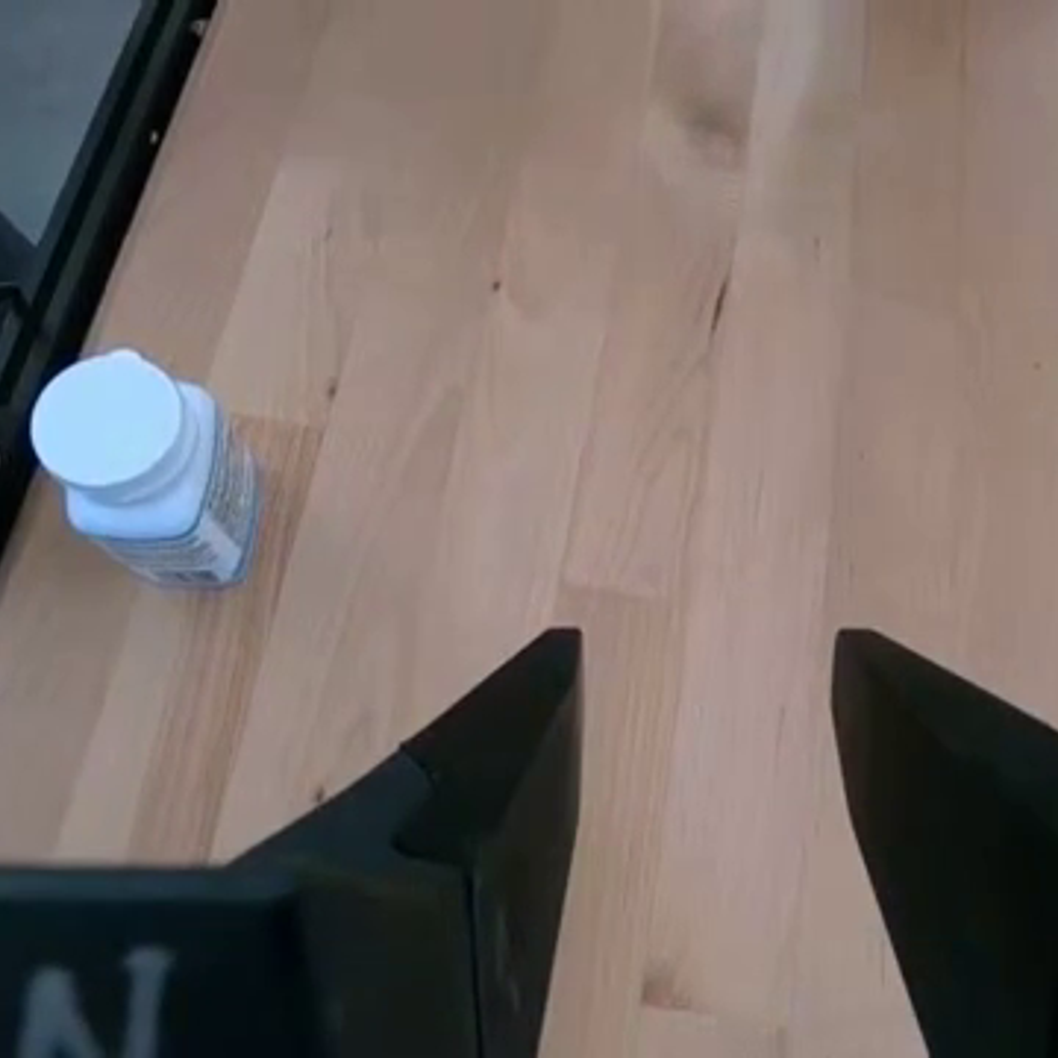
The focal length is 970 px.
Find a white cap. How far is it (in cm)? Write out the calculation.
Position in the image: (110, 407)
Endpoints: (40, 455), (174, 388)
Apparent size = √((174 - 40)² + (455 - 388)²) = 150 px
True size ≈ 3.8 cm
Distance from the camera = focal length · true size / apparent size = 970 · 3.8 / 150 = 24.6 cm
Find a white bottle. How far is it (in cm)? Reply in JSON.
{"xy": [142, 454], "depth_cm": 25.8}
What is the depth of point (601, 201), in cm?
39.7
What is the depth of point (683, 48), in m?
0.429
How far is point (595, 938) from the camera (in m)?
0.303
